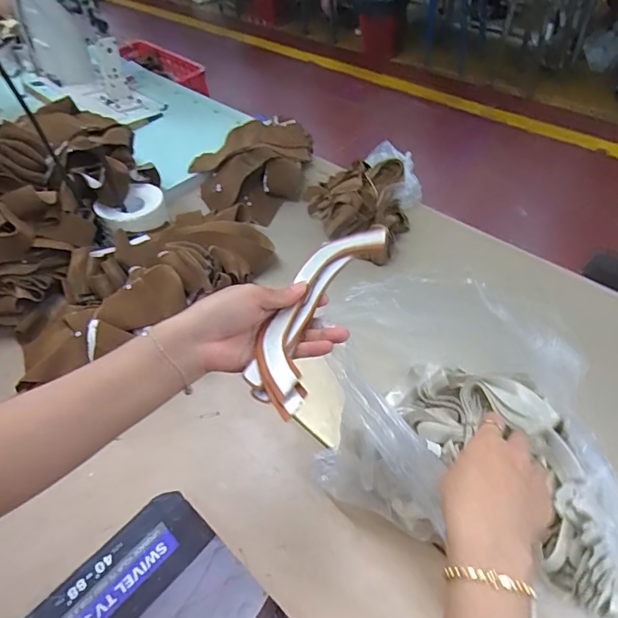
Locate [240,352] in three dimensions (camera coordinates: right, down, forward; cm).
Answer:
(-5.9, 3.7, 38.7)

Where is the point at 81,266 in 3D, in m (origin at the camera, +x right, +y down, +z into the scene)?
(-0.394, -0.073, 0.790)

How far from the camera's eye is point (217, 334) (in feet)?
1.224

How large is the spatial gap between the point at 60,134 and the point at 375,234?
2.713ft

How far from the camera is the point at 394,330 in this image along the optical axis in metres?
0.484

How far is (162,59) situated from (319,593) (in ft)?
7.488

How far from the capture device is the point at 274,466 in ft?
2.007

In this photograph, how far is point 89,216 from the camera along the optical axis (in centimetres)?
84.6

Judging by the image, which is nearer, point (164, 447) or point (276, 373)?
point (276, 373)

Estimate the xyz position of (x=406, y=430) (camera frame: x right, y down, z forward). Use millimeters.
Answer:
(89, 111, 417)

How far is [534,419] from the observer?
0.484 metres

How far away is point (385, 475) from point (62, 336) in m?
0.542

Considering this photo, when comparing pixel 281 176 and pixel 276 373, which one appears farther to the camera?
pixel 281 176

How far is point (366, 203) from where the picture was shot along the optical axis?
2.795ft

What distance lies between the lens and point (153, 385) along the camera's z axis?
1.174 ft

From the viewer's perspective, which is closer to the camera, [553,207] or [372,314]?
[372,314]

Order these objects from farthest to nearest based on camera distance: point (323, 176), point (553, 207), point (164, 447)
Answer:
point (553, 207)
point (323, 176)
point (164, 447)

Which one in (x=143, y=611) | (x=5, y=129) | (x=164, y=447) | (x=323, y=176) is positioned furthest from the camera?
(x=323, y=176)

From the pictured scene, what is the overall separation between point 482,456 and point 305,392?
146 mm

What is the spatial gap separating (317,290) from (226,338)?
0.098 meters

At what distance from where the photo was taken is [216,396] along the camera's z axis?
2.187ft

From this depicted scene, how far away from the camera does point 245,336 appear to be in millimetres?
391

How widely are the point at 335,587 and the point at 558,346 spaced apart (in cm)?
36.8
